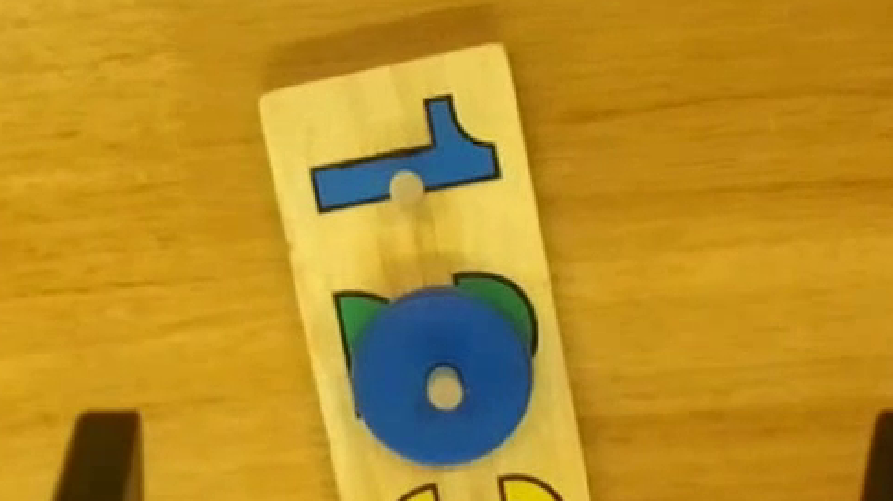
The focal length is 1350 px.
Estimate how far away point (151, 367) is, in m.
0.308
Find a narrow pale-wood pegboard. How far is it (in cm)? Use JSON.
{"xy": [359, 251], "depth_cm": 29.4}
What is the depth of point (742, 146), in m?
0.288
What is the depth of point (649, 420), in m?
0.299
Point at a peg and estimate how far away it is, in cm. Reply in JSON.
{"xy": [444, 389], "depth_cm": 28.7}
